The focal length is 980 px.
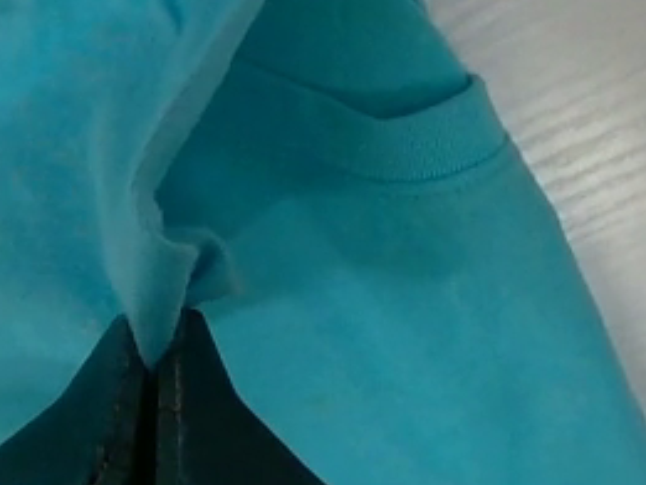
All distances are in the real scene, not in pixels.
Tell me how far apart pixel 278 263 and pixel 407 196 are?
0.035m

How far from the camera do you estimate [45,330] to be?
22.8 centimetres

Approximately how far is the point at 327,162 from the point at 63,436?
147 mm

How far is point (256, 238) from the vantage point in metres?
0.240

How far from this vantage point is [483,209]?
23.4 cm

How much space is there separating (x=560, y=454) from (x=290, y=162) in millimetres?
99

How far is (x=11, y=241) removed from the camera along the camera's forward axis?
0.727 ft

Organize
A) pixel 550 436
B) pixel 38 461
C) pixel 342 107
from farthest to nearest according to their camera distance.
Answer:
pixel 550 436
pixel 342 107
pixel 38 461

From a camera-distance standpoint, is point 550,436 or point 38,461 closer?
point 38,461

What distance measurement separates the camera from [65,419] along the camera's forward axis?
0.322ft

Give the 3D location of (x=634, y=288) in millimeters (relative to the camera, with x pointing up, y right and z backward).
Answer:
(-11, 76, -253)

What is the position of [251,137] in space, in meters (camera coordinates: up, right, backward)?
(0.025, -0.017, -0.233)

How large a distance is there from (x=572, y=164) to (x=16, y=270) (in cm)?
13.5

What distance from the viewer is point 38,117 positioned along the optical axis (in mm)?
212

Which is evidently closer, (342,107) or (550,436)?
(342,107)

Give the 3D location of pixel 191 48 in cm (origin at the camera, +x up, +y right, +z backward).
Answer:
(4.0, -2.7, -19.7)

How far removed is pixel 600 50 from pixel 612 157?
0.085 ft

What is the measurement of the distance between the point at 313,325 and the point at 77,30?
3.65 inches

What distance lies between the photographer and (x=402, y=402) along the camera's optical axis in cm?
25.4

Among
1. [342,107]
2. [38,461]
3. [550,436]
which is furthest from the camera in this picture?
[550,436]

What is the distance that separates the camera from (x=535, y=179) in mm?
239

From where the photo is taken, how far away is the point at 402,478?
26.1cm
